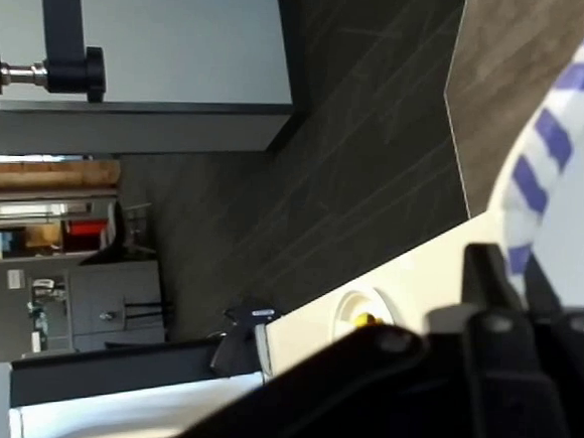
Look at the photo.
What's farther from the viewpoint: the point at x=136, y=204 or the point at x=119, y=83?
Answer:
The point at x=136, y=204.
Estimate the distance that separates the point at x=217, y=131 and the point at x=417, y=214. Measure in feet. Roughly is fine.
Answer:
4 ft.
Is it more than 4.1 ft from the camera to the point at x=417, y=214? True or false?
Answer:
True.
What's the distance from my viewpoint to the point at x=42, y=343 (feet)? Roughly is fine.
Answer:
20 ft.
Compare the point at x=429, y=34 with the point at x=339, y=74: which one is closer to the camera?
Answer:
The point at x=429, y=34.
